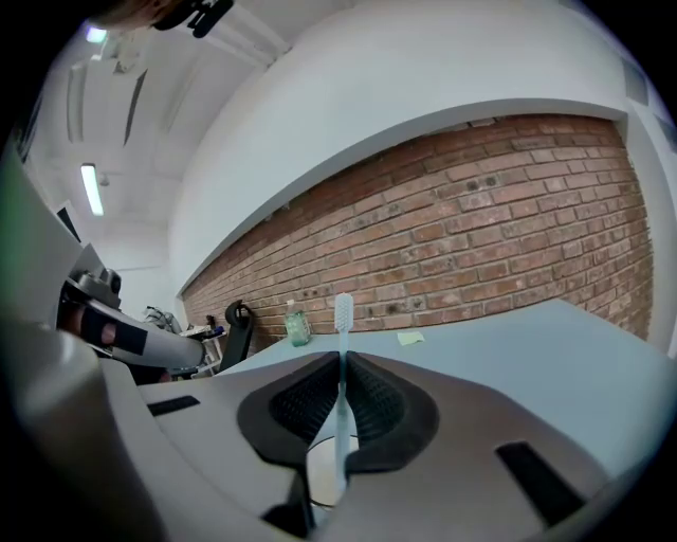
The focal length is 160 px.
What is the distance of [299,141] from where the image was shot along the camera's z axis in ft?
1.889

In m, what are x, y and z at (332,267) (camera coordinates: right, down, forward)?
(-0.034, -0.019, 0.714)

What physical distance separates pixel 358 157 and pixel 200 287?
2.389 metres

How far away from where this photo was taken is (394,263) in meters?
0.579

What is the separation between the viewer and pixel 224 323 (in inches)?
55.68

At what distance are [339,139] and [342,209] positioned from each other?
10.92 inches

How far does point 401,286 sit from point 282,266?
63.5 centimetres

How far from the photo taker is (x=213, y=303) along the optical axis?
5.028 feet

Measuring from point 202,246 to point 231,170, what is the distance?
2.540ft

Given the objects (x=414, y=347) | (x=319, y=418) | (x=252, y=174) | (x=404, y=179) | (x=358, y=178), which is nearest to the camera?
(x=319, y=418)

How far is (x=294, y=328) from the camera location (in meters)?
0.659

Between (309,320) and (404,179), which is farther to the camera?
(309,320)

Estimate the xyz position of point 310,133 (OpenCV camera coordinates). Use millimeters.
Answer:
(-126, -581, 547)

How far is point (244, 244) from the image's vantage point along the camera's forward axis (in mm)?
1059

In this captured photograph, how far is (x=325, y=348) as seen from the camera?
1.967ft

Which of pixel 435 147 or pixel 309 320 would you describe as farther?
pixel 309 320

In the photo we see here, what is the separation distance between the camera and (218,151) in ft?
3.345
